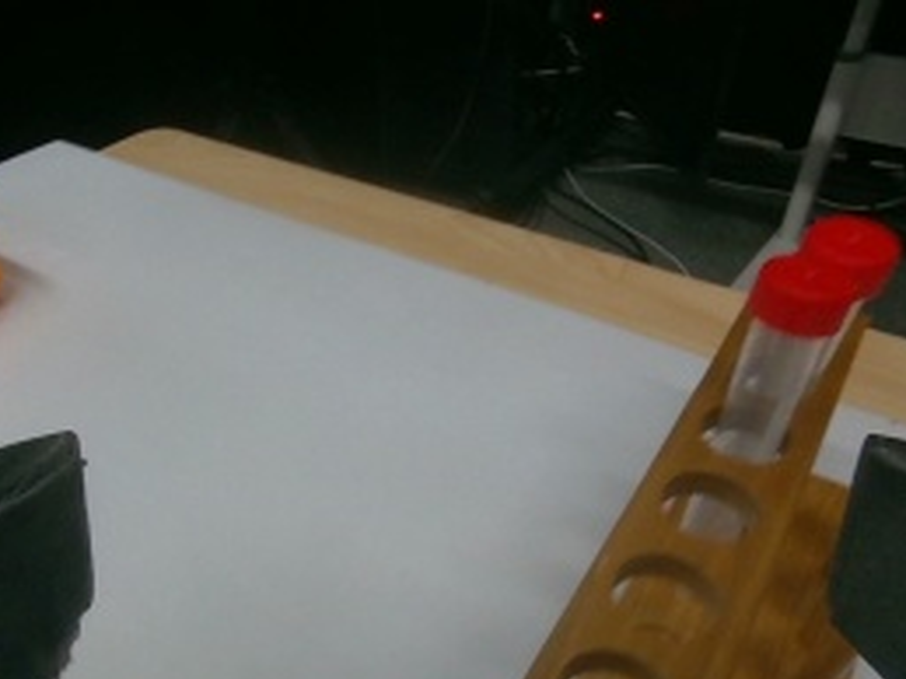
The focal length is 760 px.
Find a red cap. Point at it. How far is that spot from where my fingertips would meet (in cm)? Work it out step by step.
Where the fingertips would meet: pixel (440, 463), depth ≈ 11.2 cm
Red cap: pixel (848, 239), depth ≈ 18.3 cm
Ahead = object depth − fingertip depth = 18.3 − 11.2 = 7.1 cm
Right of the fingertips ≈ 10.5 cm
Down from the fingertips ≈ -5.0 cm
Distance = √(ahead² + right² + down²) = √(7.1² + 10.5² + (-5.0)²) = 13.6 cm
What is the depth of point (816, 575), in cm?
24.8
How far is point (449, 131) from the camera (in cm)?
153.1
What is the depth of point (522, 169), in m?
1.71
